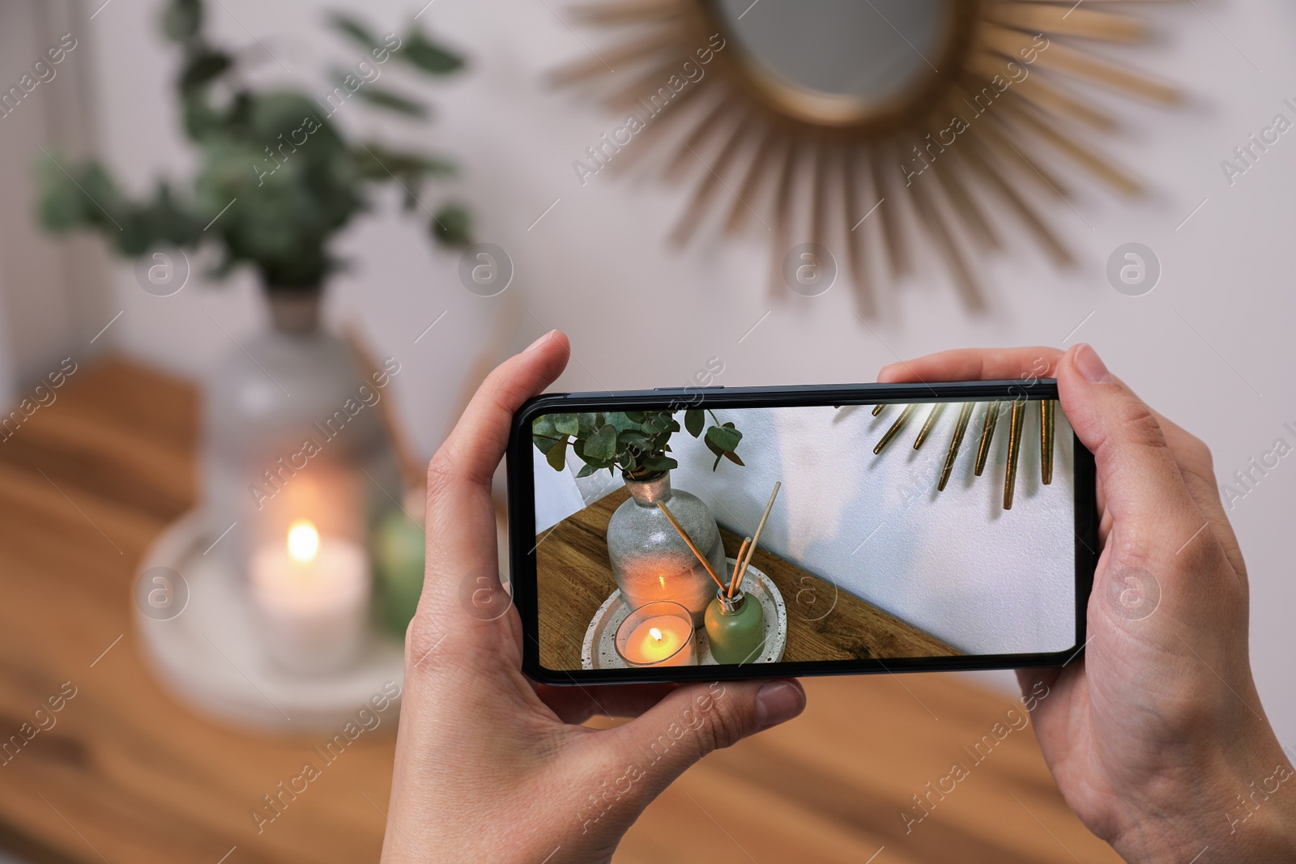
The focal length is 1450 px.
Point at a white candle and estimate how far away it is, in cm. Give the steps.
Position in the image: (311, 598)
Opposite edges: (301, 520), (321, 671)
Apparent size = √((321 − 301)² + (671 − 520)²) = 152 px
Physical size ≈ 10.7 cm
Depth = focal length × physical size / apparent size = 1450 × 10.7 / 152 = 102.1 cm
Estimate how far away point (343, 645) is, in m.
1.028
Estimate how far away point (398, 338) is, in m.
1.163
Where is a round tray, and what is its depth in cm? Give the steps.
Position in the image: (237, 652)
Opposite edges: (142, 572), (393, 719)
Apparent size = √((393 − 142)² + (719 − 572)²) = 291 px
Physical size ≈ 20.8 cm
Depth = focal length × physical size / apparent size = 1450 × 20.8 / 291 = 103.6 cm
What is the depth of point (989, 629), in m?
0.722
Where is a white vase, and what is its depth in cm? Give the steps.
Position in the image: (293, 436)
Opposite edges: (280, 544), (301, 293)
Apparent size = √((301 − 280)² + (544 − 293)²) = 252 px
Physical size ≈ 17.7 cm
Depth = focal length × physical size / apparent size = 1450 × 17.7 / 252 = 101.8 cm
